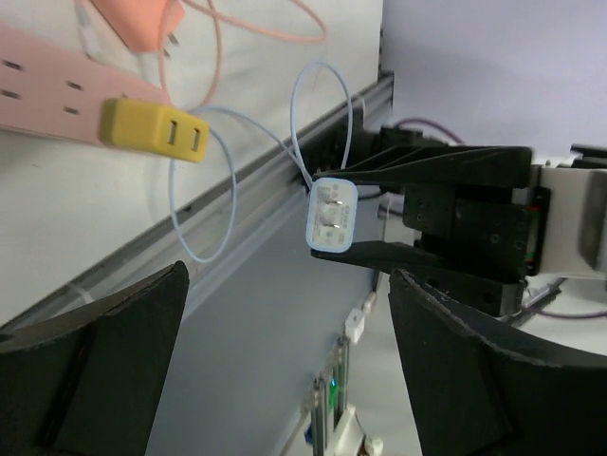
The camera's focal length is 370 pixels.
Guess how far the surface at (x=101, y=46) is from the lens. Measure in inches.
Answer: I'd say 8.8 inches.
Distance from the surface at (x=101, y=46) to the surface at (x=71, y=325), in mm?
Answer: Roughly 205 millimeters.
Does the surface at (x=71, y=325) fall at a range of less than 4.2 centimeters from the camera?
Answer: No.
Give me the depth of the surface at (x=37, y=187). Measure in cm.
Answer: Its depth is about 21.1 centimeters.
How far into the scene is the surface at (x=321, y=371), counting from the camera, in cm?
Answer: That's 78.2 centimeters.
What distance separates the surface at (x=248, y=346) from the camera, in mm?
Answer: About 477 millimeters from the camera.
